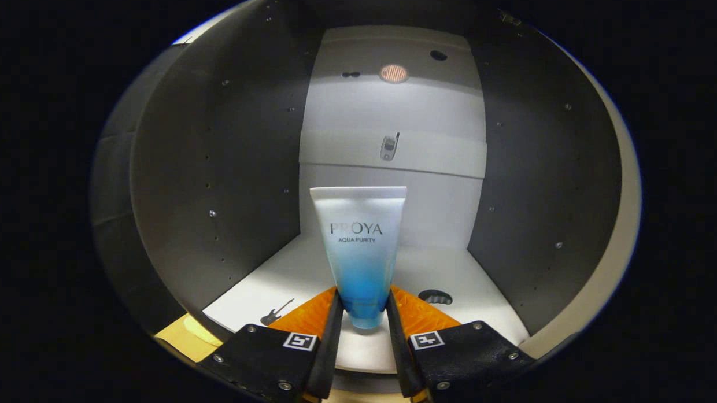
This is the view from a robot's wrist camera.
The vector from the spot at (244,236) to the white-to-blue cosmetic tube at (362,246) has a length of 183 millimeters.
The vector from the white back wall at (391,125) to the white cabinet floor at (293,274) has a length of 295 millimeters.
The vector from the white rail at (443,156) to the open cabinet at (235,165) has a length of 293 millimeters.
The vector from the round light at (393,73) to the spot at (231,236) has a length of 388 millimeters.
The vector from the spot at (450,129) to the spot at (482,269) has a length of 267 millimeters.
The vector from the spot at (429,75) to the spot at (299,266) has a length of 432 millimeters.
